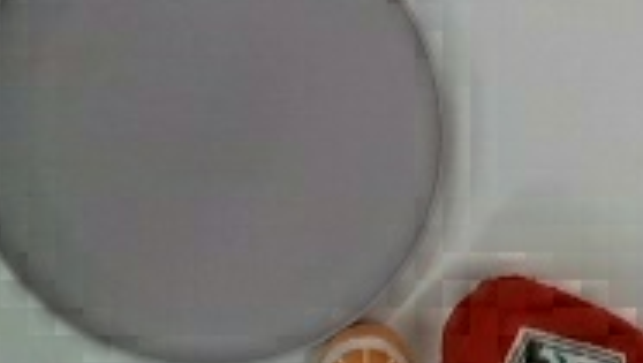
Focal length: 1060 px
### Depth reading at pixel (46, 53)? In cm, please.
53.9

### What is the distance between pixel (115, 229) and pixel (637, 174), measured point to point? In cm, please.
26.1

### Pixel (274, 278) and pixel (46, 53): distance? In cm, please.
15.1

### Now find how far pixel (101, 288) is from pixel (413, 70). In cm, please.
18.5

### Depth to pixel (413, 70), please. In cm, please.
53.1

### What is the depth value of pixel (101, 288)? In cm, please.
54.4

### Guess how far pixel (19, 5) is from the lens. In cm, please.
53.9

